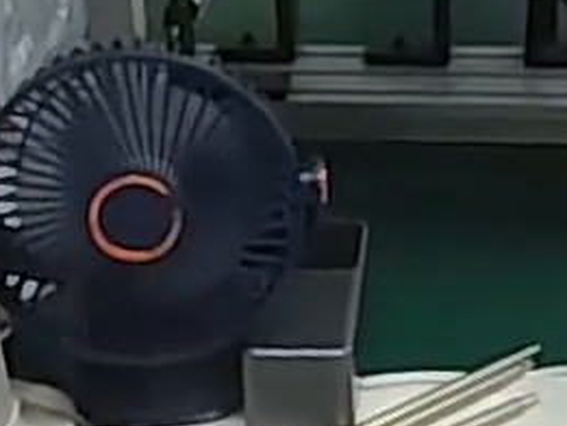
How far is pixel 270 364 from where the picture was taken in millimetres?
664

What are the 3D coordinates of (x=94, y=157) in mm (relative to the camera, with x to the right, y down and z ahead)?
(-88, -26, 662)

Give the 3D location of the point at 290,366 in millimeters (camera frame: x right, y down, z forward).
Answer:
(3, 72, 662)

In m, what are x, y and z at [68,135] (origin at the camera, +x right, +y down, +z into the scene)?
(-0.100, -0.036, 0.661)

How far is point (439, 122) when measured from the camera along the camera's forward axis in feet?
3.124

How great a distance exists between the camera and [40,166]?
2.172ft

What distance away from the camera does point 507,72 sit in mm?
986

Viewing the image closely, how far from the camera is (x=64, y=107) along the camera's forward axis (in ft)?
2.160

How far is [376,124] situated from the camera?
3.114 ft

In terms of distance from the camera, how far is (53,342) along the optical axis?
736 mm

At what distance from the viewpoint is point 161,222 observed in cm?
62.7

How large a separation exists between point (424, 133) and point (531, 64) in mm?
102

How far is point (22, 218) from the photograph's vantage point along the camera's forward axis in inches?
26.41
